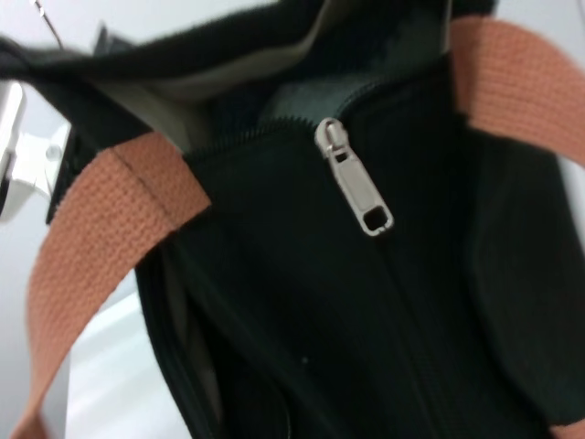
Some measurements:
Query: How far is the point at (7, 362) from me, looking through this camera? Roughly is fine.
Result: 77cm.
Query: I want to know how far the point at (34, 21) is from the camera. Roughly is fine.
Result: The point at (34, 21) sits about 71cm away.
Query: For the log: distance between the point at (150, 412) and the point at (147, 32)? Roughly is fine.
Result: Somewhere around 49cm.
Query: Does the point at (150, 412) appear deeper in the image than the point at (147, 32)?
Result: no
